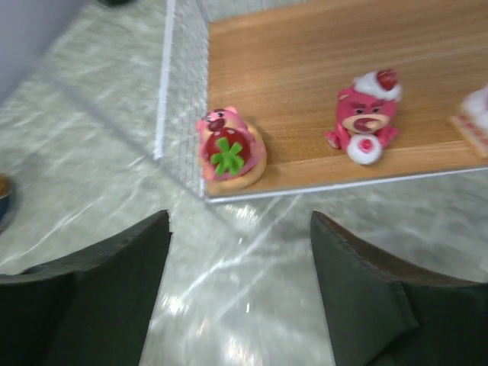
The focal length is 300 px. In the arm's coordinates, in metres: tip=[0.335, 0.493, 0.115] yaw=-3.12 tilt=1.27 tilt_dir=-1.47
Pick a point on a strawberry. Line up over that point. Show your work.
Strawberry: at (385, 76)
Where the gripper would land: (273, 249)
Offset right in the picture ≈ 0.083 m
Offset up in the picture ≈ 0.084 m
Picture right, in the arm's axes = (cos(yaw), sin(yaw)) = (cos(-3.12), sin(-3.12)) = (-1.000, -0.022)
Picture up, in the arm's axes = (-sin(yaw), cos(yaw)) = (0.022, -1.000)
Move = offset right × picture right + offset up × picture up = 0.083 × (-1.000, -0.022) + 0.084 × (0.022, -1.000) = (-0.081, -0.086) m
New position = tip + move = (0.335, 0.493) + (-0.081, -0.086) = (0.254, 0.407) m
Length of the move = √((-0.081)² + (-0.086)²) = 0.118 m
Lined up before the move (within 0.02 m)? 0.118 ≥ 0.02, so no
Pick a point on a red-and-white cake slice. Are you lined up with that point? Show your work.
Red-and-white cake slice: at (470, 121)
Where the gripper would land: (273, 249)
Offset right in the picture ≈ 0.141 m
Offset up in the picture ≈ 0.073 m
Picture right, in the arm's axes = (cos(yaw), sin(yaw)) = (cos(-3.12), sin(-3.12)) = (-1.000, -0.022)
Picture up, in the arm's axes = (-sin(yaw), cos(yaw)) = (0.022, -1.000)
Move = offset right × picture right + offset up × picture up = 0.141 × (-1.000, -0.022) + 0.073 × (0.022, -1.000) = (-0.139, -0.076) m
New position = tip + move = (0.335, 0.493) + (-0.139, -0.076) = (0.196, 0.417) m
Length of the move = √((-0.139)² + (-0.076)²) = 0.158 m
Lined up (within 0.02 m)? 0.158 ≥ 0.02, so no
